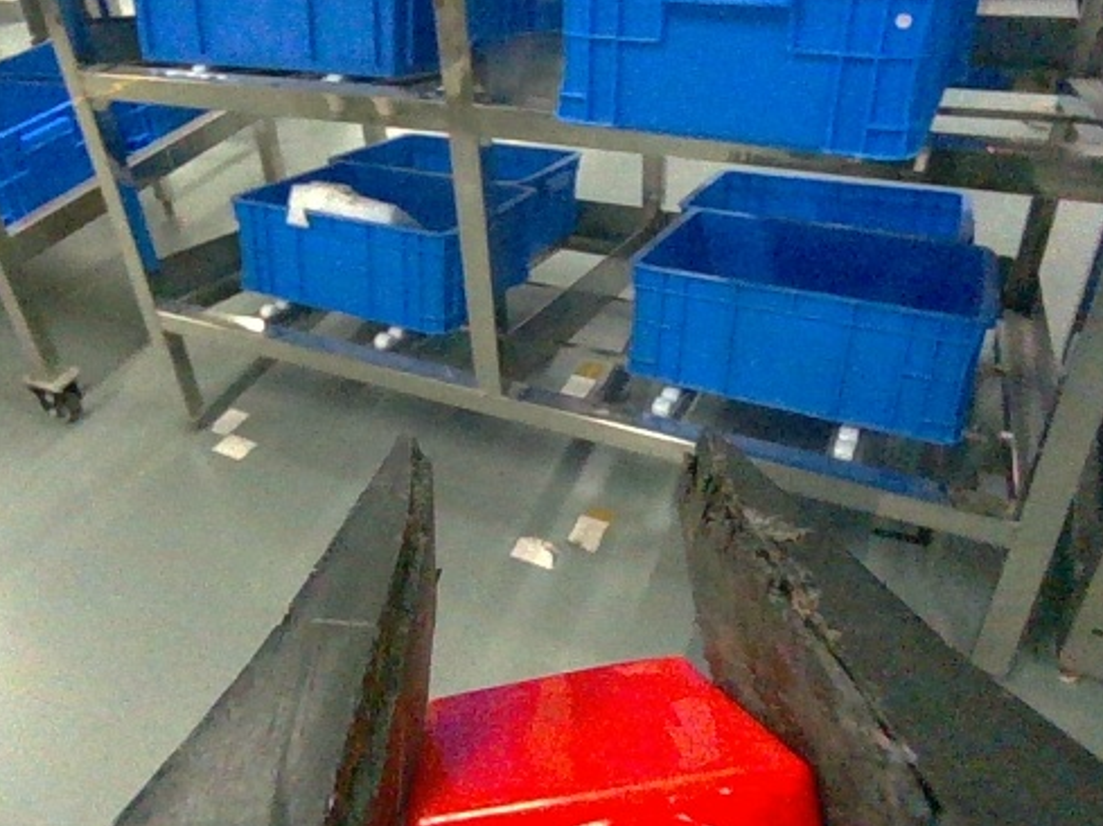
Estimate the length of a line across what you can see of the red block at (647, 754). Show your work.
Real size: about 3.1 cm
Edges: (422, 754), (797, 754)
Size in the image = 797 - 422 = 375 px
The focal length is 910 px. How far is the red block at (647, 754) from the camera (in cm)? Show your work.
Depth = focal length * real size / size in the image = 910 * 3.1 / 375 = 7.5 cm
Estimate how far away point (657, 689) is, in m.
0.082
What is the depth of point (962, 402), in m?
1.070
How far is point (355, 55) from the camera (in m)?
1.160
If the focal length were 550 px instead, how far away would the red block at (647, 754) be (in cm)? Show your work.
Depth = focal length * real size / size in the image = 550 * 3.1 / 375 = 4.5 cm
